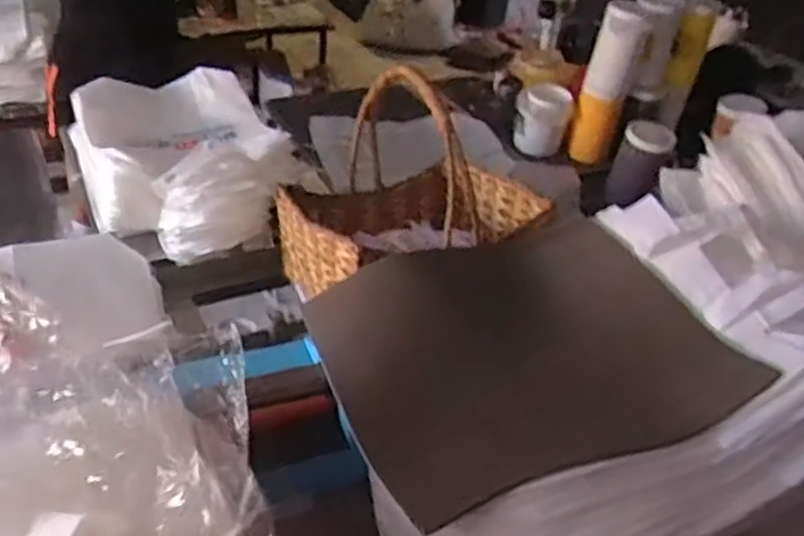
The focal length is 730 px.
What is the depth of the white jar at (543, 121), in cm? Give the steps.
Edges: (541, 83), (541, 158)
True size ≈ 16.6 cm
Size in the image = 158 − 83 = 75 px
Distance from the camera = focal length × true size / size in the image = 730 × 16.6 / 75 = 161.6 cm
